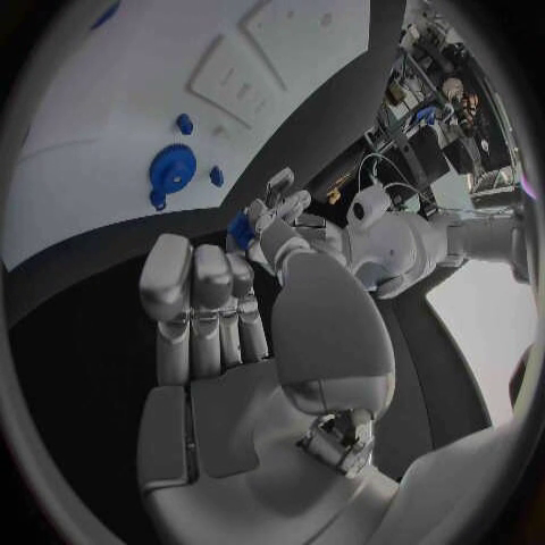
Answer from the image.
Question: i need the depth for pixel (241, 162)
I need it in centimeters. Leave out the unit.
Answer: 24

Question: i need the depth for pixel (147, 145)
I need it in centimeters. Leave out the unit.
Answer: 11

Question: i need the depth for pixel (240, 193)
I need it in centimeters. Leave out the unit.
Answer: 35

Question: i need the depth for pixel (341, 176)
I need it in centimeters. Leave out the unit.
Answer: 127

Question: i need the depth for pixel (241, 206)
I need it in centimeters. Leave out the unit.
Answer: 41

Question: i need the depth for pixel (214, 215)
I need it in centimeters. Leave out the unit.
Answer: 35

